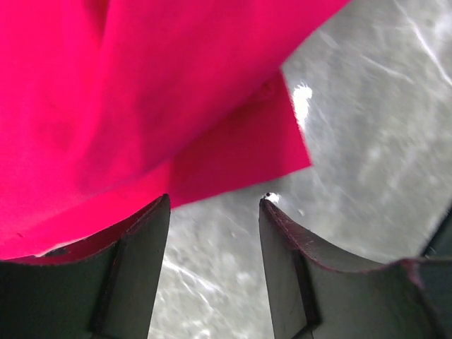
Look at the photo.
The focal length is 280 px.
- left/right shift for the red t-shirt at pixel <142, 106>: left 3.6 cm
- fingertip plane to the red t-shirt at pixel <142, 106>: 3.2 cm
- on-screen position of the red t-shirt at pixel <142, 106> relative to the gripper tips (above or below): above
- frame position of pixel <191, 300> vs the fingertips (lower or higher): lower
